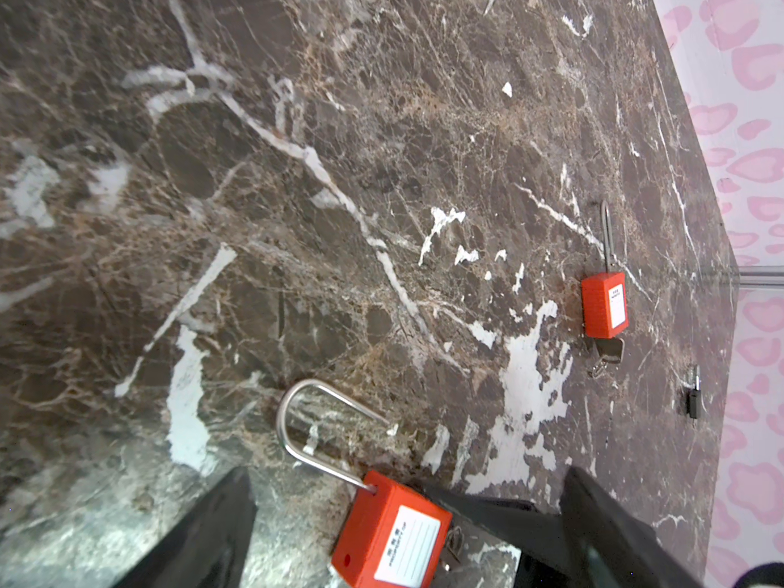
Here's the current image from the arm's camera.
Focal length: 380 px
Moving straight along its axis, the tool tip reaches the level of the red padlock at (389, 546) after 3 cm.
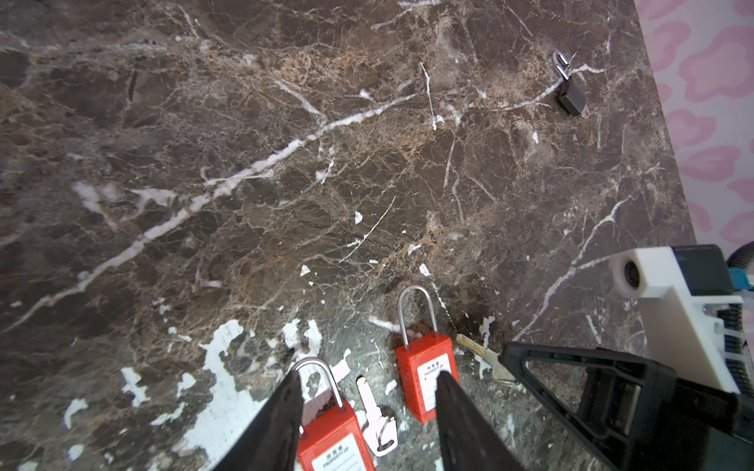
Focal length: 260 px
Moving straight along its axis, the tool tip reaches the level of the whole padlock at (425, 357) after 7 cm.
